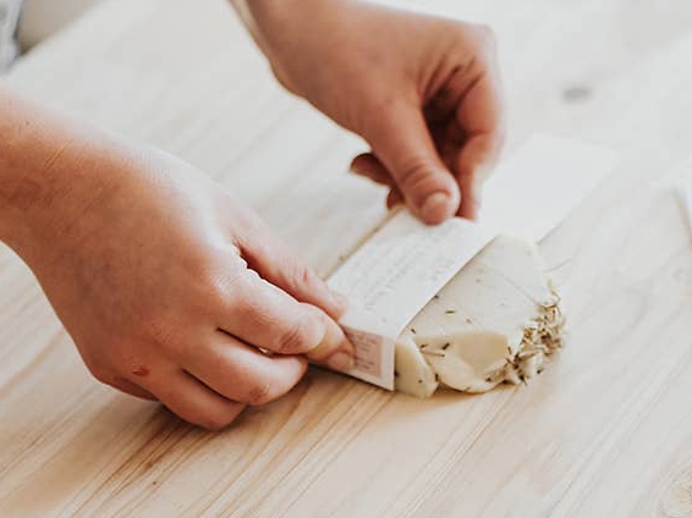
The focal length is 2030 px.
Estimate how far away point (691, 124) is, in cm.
91.8
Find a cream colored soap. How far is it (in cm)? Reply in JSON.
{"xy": [483, 325], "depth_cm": 77.6}
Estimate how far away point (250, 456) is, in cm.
76.5
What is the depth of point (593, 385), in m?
0.781
